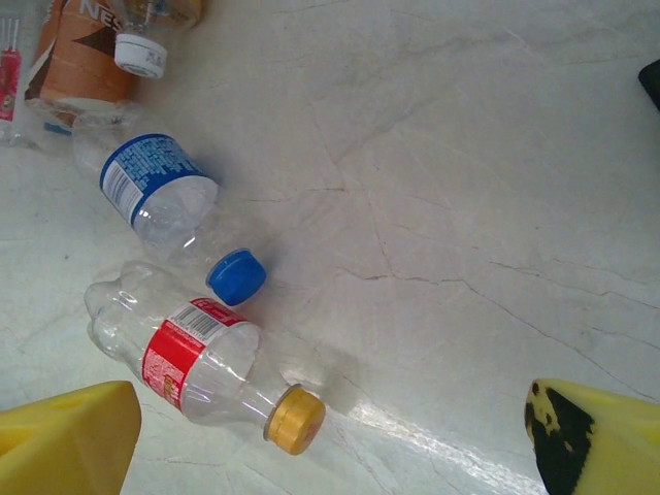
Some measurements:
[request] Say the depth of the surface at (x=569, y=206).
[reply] 18.3 cm.
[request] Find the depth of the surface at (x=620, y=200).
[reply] 17.4 cm.
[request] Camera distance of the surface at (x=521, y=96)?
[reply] 19.3 cm.
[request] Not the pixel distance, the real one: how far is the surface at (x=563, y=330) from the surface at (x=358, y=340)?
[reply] 10.1 cm.
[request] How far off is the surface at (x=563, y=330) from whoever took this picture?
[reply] 18.3 cm.
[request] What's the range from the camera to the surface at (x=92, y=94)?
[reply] 27.1 cm.
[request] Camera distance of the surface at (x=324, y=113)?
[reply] 24.0 cm.
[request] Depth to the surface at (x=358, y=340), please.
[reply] 22.7 cm.
